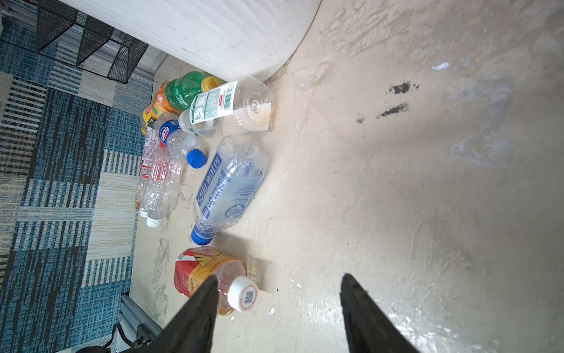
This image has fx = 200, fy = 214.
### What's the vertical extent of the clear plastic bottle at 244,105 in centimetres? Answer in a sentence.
As it sits, the clear plastic bottle at 244,105 is 6.3 cm tall.

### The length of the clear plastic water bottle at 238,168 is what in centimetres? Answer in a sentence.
Lengthwise, the clear plastic water bottle at 238,168 comes in at around 16.1 cm.

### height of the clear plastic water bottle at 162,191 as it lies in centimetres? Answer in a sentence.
In this pose, the height of the clear plastic water bottle at 162,191 is 5.8 cm.

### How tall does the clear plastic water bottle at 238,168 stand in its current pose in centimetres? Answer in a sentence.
As it sits, the clear plastic water bottle at 238,168 is 5.9 cm tall.

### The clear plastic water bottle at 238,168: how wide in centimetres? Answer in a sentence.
The width of the clear plastic water bottle at 238,168 is 6.5 cm.

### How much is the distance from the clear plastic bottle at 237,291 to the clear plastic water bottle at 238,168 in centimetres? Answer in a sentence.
Going straight from the clear plastic bottle at 237,291 to the clear plastic water bottle at 238,168 covers 12.4 cm.

